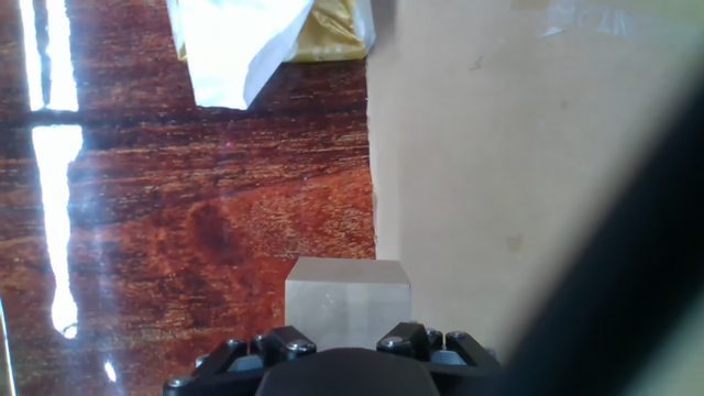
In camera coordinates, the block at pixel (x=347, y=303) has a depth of 18 cm.
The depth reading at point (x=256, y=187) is 38 cm.
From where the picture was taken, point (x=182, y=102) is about 38 cm away.
